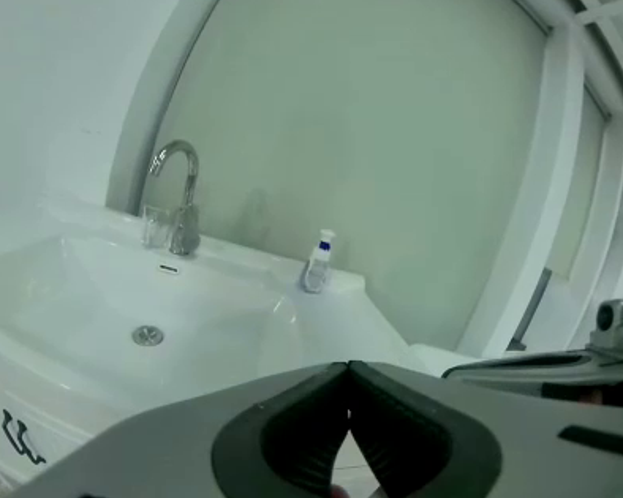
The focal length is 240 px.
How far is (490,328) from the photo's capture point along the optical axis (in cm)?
92.5

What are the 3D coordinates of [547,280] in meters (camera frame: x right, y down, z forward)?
(1.859, 0.249, 1.339)

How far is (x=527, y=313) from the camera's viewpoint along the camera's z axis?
1.387m

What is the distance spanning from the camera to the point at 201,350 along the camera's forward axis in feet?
1.493

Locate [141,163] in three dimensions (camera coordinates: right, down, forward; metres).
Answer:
(-0.537, -0.265, 0.662)

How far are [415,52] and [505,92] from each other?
51.9cm

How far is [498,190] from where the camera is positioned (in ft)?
2.927

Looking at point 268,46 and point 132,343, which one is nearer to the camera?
point 132,343

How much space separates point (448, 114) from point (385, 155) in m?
0.342

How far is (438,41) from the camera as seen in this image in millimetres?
692

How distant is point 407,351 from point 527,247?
3.125ft

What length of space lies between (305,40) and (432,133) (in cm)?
56.2

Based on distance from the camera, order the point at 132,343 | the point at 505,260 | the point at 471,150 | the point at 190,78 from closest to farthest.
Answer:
1. the point at 132,343
2. the point at 190,78
3. the point at 471,150
4. the point at 505,260

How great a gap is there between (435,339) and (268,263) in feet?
3.040

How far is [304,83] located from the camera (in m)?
0.687

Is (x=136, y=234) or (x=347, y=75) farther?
(x=347, y=75)

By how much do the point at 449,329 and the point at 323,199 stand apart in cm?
90.9

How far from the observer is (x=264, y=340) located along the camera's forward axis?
0.506 m

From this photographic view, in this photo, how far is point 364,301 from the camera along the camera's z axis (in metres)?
0.614

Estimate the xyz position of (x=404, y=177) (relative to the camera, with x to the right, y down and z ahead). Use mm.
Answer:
(333, -264, 809)

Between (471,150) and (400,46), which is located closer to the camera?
(400,46)

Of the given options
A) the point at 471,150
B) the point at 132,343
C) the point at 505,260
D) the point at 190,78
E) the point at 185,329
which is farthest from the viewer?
the point at 505,260

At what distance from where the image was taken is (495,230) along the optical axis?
94.1cm
